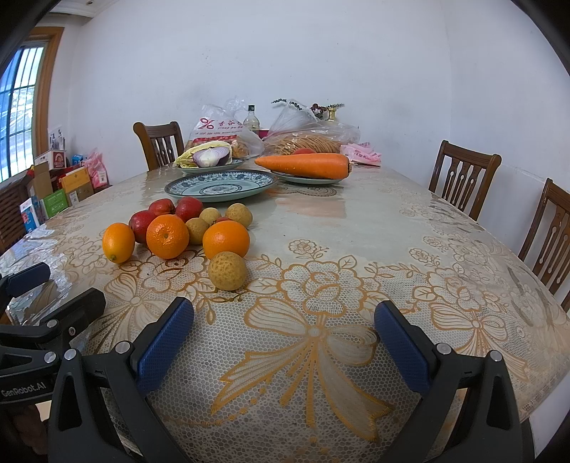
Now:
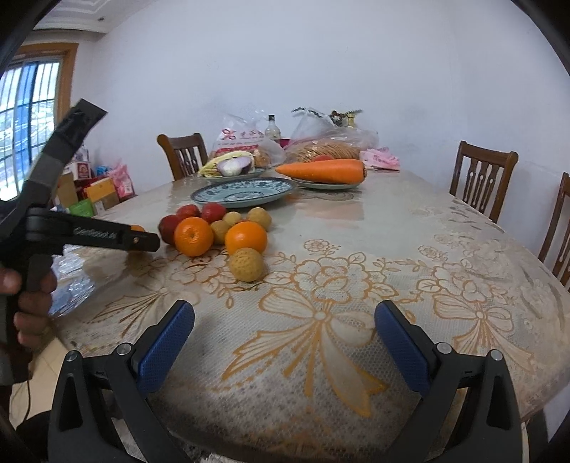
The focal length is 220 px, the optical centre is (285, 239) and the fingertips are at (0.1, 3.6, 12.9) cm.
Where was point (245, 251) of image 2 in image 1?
[226, 255]
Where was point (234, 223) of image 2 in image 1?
[212, 221]
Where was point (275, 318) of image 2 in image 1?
[264, 336]
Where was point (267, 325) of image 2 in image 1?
[255, 345]
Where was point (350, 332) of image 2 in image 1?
[349, 350]
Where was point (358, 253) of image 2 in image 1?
[348, 256]
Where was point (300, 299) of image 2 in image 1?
[290, 312]
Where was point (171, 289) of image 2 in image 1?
[144, 298]
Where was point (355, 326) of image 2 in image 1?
[353, 342]
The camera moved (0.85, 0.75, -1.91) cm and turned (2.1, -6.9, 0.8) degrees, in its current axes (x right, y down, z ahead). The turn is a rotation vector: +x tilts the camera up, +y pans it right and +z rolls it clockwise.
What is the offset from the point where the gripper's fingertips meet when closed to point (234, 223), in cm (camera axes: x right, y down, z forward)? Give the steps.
In image 1: (212, 221)
Lens distortion: small
With the camera's turn undone = (212, 221) rotated by (-2.1, 6.9, -0.8) degrees = (240, 230)
Disparity in y = 230 - 223 = 7 px, too small to triangulate
Depth ≈ 22.0 cm
Right of the camera = (x - centre x) * depth / focal length = (234 - 285) * 22.0 / 220 = -5.1 cm
Down from the camera = (y - centre y) * depth / focal length = (223 - 239) * 22.0 / 220 = -1.6 cm
From the fingertips = (right, down, depth) - fingertips = (-5.1, -1.6, 22.0) - (0.1, 3.6, 12.9) = (-5.2, -5.2, 9.1) cm
Between the fingers? no
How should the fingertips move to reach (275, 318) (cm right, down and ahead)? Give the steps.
In image 1: (264, 336)
Lens distortion: small
With the camera's turn undone = (264, 336) rotated by (-2.1, 6.9, -0.8) degrees = (292, 346)
Disparity in y = 346 - 318 = 28 px
Pixels from centre = 346 - 239 = 107 px
Depth = (focal length * move down - pixels from centre * move ahead) / disparity = (220 * 0.75 - 107 * (-1.91)) / 28 = (165 - (-204.37)) / 28 = 369.37 / 28 = 13.2 cm
Right of the camera ≈ -0.7 cm
Down from the camera ≈ 5.0 cm
From the fingertips = (right, down, depth) - fingertips = (-0.7, 5.0, 13.2) - (0.1, 3.6, 12.9) = (-0.8, 1.4, 0.3) cm
Between the fingers? maybe
